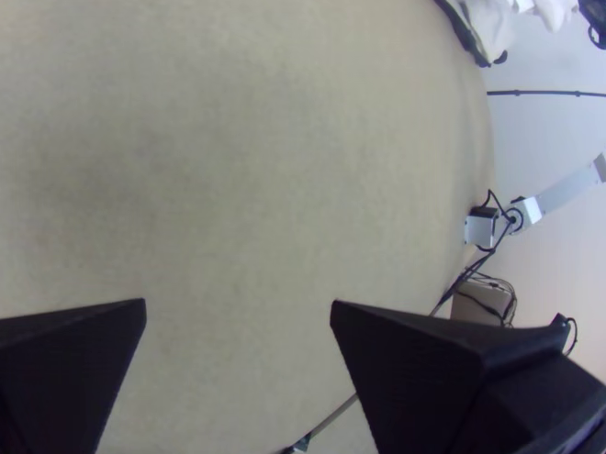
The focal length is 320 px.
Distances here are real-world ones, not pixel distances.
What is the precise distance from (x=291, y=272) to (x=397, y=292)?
0.635 ft

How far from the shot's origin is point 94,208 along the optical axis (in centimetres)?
15.2

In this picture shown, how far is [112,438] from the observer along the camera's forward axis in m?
0.168

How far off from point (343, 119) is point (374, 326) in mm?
239

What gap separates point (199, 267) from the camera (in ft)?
0.671

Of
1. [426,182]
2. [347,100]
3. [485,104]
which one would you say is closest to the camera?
[347,100]

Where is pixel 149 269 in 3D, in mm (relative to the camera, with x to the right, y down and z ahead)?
(-95, 27, 180)

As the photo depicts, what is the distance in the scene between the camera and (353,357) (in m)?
0.095

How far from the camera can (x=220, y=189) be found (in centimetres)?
20.8

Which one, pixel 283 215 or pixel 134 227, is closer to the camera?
pixel 134 227

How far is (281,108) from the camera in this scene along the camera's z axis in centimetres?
23.5

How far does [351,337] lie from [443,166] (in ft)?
1.424

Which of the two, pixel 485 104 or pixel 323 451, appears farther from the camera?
pixel 485 104

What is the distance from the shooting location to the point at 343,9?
0.911 feet

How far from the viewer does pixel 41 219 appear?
0.429 ft

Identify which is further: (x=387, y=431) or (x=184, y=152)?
(x=184, y=152)

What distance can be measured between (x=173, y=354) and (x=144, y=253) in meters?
0.078

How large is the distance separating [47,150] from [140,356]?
0.146 metres

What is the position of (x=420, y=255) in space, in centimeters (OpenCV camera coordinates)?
(16.8, 3.9, 42.8)

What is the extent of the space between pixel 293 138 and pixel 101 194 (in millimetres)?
151

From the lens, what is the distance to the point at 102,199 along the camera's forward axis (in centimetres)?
15.5

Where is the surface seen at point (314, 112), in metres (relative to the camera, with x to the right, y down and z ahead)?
(0.012, -0.097, 0.259)

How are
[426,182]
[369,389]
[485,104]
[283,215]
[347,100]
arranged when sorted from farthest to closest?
[485,104] > [426,182] > [347,100] > [283,215] > [369,389]
